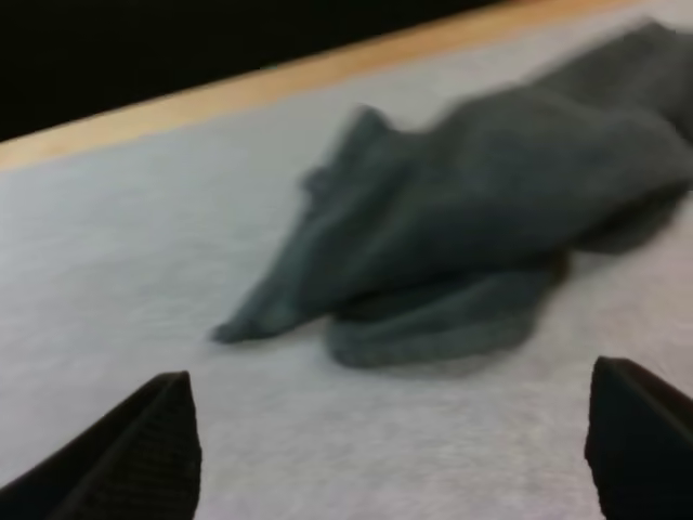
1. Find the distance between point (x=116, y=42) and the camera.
31.5 inches
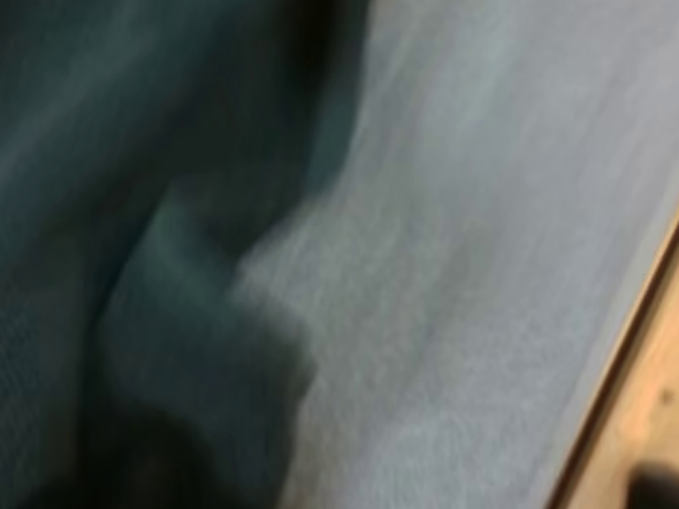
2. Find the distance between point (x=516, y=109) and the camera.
11.7 inches
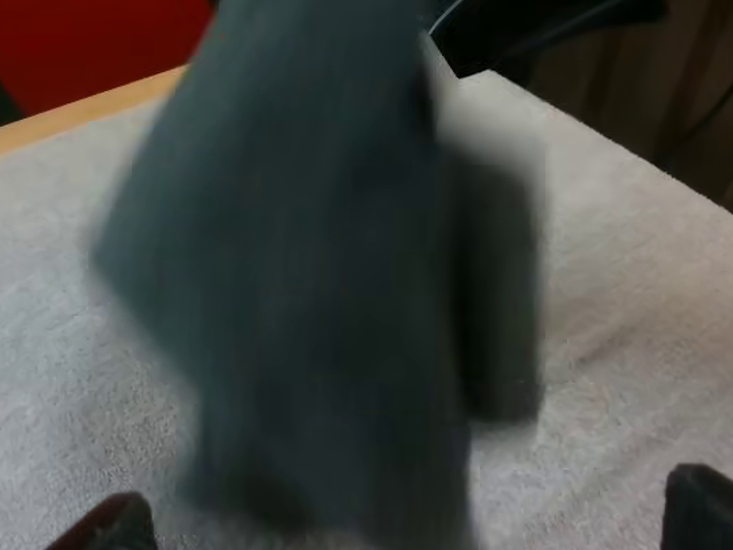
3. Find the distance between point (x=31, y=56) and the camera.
39.9 inches
